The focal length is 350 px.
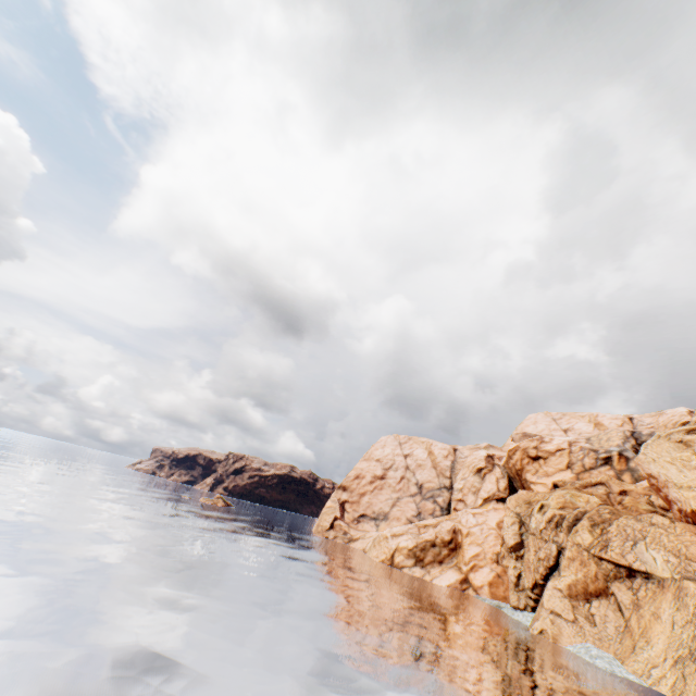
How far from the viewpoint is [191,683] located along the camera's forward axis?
12977mm

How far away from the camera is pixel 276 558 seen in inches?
1537

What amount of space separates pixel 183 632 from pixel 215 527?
36950 mm

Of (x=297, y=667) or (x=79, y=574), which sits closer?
(x=297, y=667)

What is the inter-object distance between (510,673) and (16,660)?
25.4 metres

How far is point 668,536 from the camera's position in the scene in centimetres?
3594

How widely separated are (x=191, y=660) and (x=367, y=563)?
4180 cm

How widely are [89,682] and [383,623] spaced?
19712 millimetres

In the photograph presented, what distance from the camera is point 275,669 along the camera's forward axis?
15320mm

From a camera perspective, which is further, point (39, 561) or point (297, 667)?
point (39, 561)

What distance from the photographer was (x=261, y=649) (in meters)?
16.9

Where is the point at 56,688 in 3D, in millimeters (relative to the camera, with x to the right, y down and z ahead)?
(-9249, 10800, 11023)

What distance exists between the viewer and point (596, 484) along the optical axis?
1919 inches

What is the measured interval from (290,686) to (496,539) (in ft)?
158

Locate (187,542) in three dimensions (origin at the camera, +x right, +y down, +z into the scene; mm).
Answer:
(-16752, 20273, 36344)

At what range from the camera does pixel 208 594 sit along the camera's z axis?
74.2 feet

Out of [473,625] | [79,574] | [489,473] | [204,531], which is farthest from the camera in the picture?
[489,473]

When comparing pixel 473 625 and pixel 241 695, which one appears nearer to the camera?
pixel 241 695

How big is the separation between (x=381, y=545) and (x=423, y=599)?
76.6ft

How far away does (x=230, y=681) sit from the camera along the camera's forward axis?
44.9 ft

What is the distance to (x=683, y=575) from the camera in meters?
31.8

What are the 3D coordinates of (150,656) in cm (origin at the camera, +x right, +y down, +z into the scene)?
(-797, 1244, 1405)

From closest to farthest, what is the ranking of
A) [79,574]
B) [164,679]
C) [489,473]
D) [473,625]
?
[164,679], [79,574], [473,625], [489,473]
